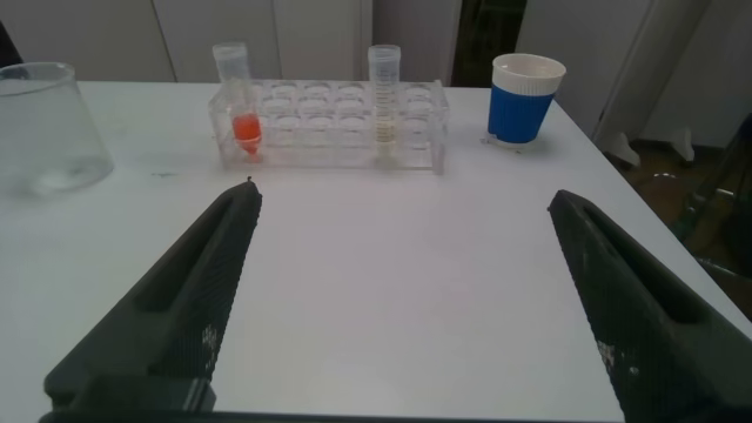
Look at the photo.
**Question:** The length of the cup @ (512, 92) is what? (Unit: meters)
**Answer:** 0.106 m.

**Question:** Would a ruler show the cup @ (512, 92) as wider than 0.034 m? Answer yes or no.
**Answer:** Yes.

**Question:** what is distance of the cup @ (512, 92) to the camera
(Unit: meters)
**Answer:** 0.413 m.

